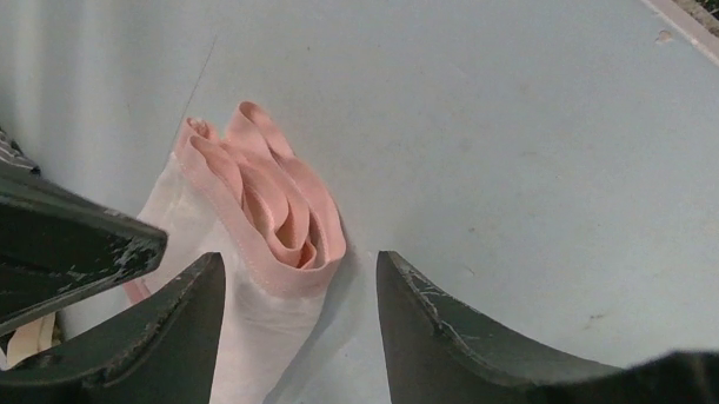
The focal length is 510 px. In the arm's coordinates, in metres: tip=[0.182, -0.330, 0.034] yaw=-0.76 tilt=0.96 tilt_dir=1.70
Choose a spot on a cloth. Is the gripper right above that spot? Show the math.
Cloth: pixel (240, 203)
Going straight down, the gripper lands at: (313, 257)
Offset right in the picture ≈ -0.022 m
Offset up in the picture ≈ 0.015 m
Picture right, in the arm's axes = (cos(yaw), sin(yaw)) = (cos(-0.76), sin(-0.76)) = (0.725, -0.689)
Picture up, in the arm's axes = (-sin(yaw), cos(yaw)) = (0.689, 0.725)
Move = offset right × picture right + offset up × picture up = -0.022 × (0.725, -0.689) + 0.015 × (0.689, 0.725) = (-0.006, 0.026) m
Goal = tip + move = (0.182, -0.330) + (-0.006, 0.026) = (0.176, -0.304) m
Distance to move = √((-0.006)² + 0.026²) = 0.027 m
Lined up (within 0.02 m)? 0.027 ≥ 0.02, so no
